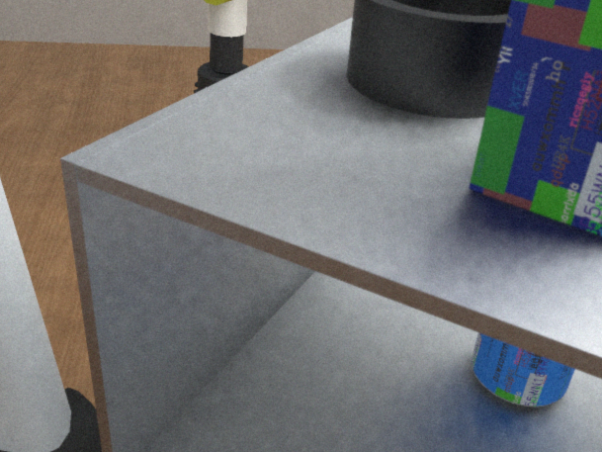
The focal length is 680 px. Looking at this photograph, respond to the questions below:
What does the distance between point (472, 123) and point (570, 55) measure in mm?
104

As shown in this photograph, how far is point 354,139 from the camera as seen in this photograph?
1.012 ft

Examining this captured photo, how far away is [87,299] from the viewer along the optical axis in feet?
1.015

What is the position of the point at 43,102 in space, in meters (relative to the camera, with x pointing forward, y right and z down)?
(1.295, -0.484, -0.232)

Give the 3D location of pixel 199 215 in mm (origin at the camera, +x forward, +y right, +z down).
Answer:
(250, -37, -4)

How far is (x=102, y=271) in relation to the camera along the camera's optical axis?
30.7 centimetres

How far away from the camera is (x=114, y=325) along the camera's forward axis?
32.8 cm

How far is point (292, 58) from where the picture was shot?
15.61 inches

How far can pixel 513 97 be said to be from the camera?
248mm

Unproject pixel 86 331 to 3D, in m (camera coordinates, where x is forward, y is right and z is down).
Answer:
(0.322, -0.101, 0.050)

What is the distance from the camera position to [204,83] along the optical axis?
880mm

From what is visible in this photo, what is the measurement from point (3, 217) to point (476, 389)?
1.032 feet

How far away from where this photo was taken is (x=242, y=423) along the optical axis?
0.414 meters

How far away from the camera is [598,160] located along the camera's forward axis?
0.240 metres

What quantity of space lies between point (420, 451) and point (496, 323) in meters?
0.223
